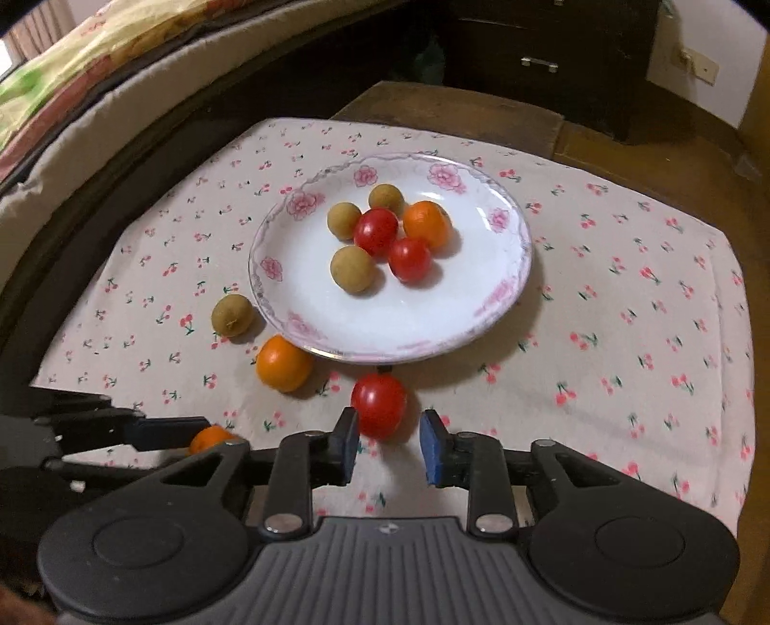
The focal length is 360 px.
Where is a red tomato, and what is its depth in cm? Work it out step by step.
Position in the image: (378, 398)
Edge pixels: (378, 374), (378, 439)
Span in the image = 439 − 374 = 65 px
Real span ≈ 3.0 cm
Distance from the camera = focal length × real span ÷ span in the image = 360 × 3.0 ÷ 65 = 16.6 cm
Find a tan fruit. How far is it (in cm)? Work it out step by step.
Position in the image: (351, 268)
Edge pixels: (336, 252), (368, 285)
Span in the image = √((368 − 336)² + (285 − 252)²) = 46 px
Real span ≈ 3.0 cm
Distance from the camera = focal length × real span ÷ span in the image = 360 × 3.0 ÷ 46 = 23.5 cm
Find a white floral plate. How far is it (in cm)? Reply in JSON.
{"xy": [477, 279], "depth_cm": 23.2}
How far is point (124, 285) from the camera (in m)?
0.283
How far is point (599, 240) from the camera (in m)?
0.247
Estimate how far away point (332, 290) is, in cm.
24.4
